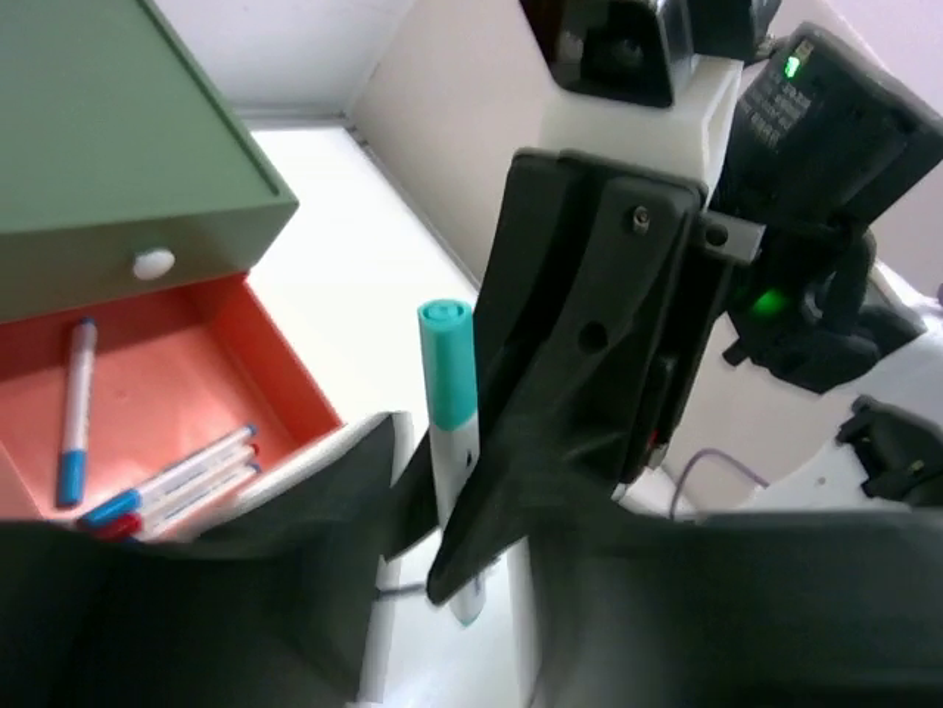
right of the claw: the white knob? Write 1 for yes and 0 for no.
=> 0
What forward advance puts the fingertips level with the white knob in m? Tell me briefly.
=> Roughly 0.158 meters ahead of the tips.
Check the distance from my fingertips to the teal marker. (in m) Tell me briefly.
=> 0.036 meters from the fingertips.
